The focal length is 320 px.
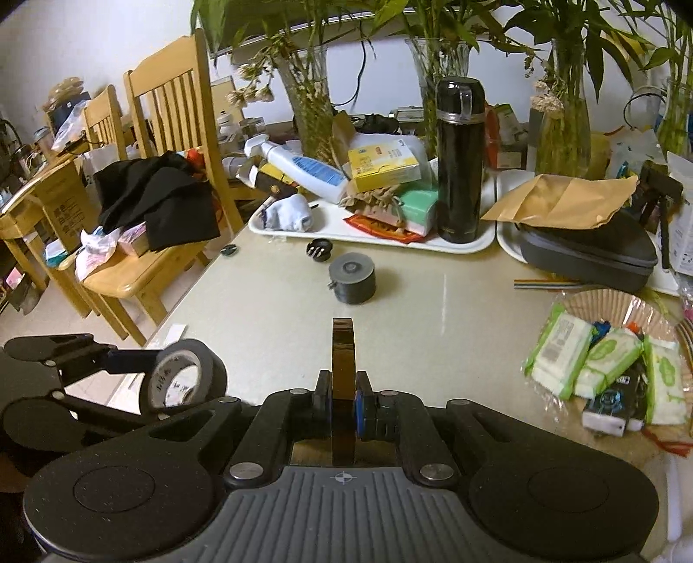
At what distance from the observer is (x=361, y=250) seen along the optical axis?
1.611ft

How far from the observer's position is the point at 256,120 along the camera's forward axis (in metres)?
1.01

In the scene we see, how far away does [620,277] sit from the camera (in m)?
0.29

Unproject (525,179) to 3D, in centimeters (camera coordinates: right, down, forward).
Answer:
(36.7, -24.4, 54.7)

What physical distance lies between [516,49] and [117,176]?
958mm

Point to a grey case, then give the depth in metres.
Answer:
[589,256], 0.306 metres

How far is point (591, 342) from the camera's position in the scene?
0.29 metres

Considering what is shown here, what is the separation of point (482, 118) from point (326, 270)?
0.30 m

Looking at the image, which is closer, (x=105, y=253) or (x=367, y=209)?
(x=367, y=209)

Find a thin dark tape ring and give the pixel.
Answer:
(343, 347)

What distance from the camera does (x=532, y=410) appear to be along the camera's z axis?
0.28 metres

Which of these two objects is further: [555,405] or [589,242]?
[589,242]

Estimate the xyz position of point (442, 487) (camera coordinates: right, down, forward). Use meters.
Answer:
(0.019, 0.035, 0.052)

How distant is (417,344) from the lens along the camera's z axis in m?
0.36

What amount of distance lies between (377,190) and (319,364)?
0.26 m

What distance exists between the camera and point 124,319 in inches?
35.27

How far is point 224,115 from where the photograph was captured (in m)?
1.09

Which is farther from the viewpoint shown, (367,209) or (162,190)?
(162,190)

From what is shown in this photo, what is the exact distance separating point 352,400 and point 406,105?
108.7 centimetres
